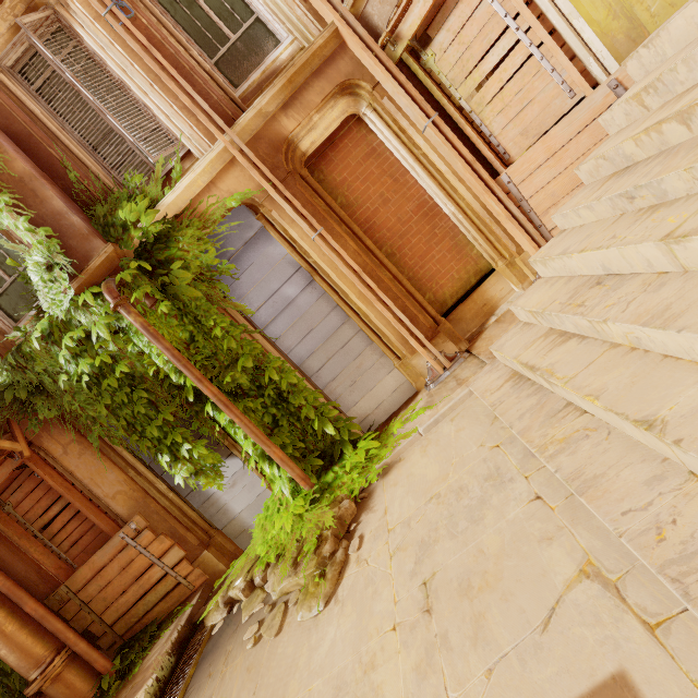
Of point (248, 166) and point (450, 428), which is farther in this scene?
point (248, 166)

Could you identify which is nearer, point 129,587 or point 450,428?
point 450,428

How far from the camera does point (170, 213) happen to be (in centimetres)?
507

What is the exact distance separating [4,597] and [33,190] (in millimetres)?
5940

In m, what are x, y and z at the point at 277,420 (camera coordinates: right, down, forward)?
(-1.08, 1.08, 5.27)

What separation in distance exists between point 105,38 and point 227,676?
8107 millimetres

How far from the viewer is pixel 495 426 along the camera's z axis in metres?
3.45

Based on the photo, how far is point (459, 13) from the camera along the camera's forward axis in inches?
173

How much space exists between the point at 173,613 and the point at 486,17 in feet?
32.1

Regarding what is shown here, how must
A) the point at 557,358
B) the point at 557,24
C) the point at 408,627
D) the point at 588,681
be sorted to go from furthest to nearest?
1. the point at 557,24
2. the point at 557,358
3. the point at 408,627
4. the point at 588,681

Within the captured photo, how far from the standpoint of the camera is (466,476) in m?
3.21

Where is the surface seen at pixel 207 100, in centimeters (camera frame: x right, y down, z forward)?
(-202, -354, 498)

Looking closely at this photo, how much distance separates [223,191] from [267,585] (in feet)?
17.7

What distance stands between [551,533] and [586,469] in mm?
453

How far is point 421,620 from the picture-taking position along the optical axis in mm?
2379

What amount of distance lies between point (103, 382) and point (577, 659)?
5.94m

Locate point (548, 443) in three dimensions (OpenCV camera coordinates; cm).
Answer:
(146, 69, 255)

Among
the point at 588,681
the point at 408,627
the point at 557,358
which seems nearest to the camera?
the point at 588,681

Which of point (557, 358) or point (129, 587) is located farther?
point (129, 587)

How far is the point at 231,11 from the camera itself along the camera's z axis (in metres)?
5.25

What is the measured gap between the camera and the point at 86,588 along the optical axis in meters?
5.77

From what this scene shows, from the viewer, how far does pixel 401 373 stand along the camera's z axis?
5.64m

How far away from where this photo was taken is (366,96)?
16.7 ft
